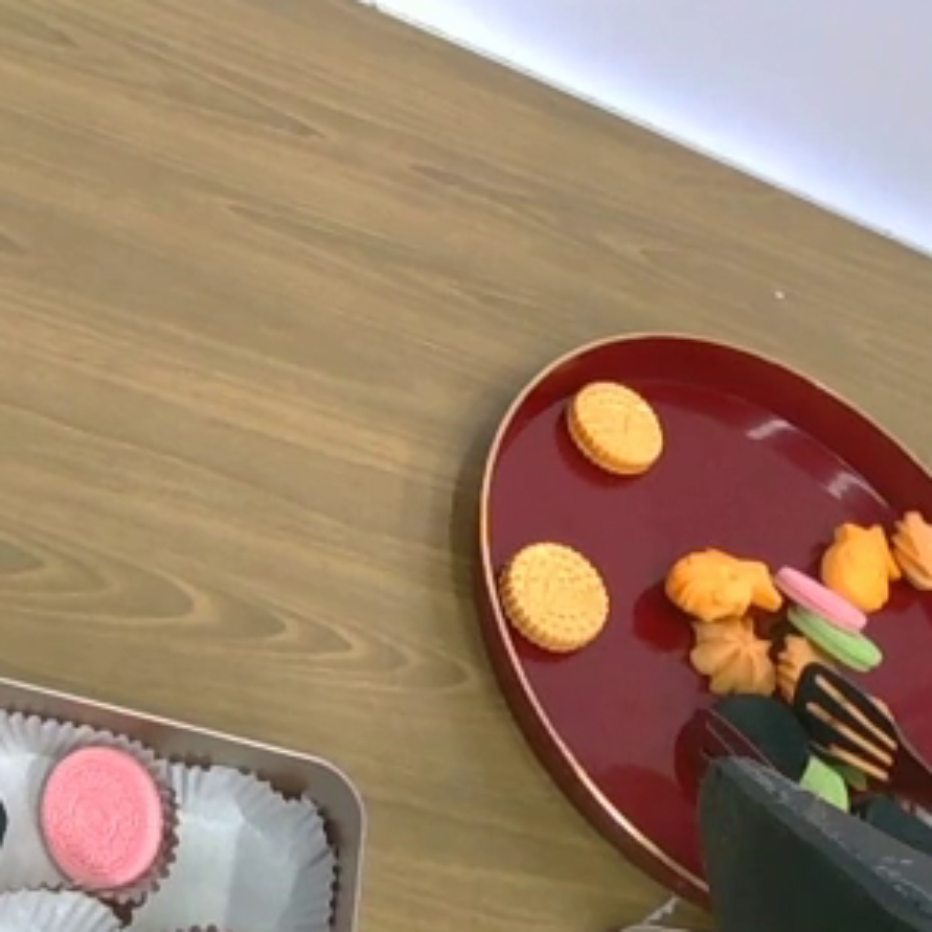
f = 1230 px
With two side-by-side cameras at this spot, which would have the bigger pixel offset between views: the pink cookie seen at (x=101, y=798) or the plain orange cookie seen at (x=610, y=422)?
The pink cookie.
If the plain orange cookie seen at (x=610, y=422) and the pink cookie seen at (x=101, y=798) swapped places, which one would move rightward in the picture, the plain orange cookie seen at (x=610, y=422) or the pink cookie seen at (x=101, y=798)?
The pink cookie.
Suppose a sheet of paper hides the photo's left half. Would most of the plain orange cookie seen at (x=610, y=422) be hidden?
No.
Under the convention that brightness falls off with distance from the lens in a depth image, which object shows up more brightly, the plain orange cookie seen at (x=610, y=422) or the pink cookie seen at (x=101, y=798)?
The pink cookie.
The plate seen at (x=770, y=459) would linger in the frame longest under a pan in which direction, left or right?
Right.
